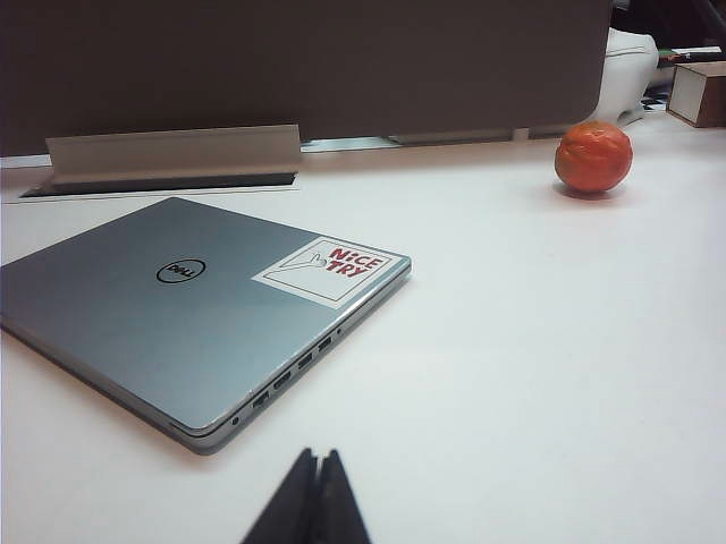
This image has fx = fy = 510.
- how far away is pixel (165, 132) from the camera in this shot
- approx. 73.2 centimetres
- Using depth, how far is the orange fruit at (593, 156) from the grey divider at (306, 62)?
- approx. 39.2 centimetres
- The grey divider at (306, 62) or the orange fruit at (593, 156): which one is nearer the camera?
- the orange fruit
- is pixel (480, 492) further away than 10 centimetres from cam
Return a boolean.
- true
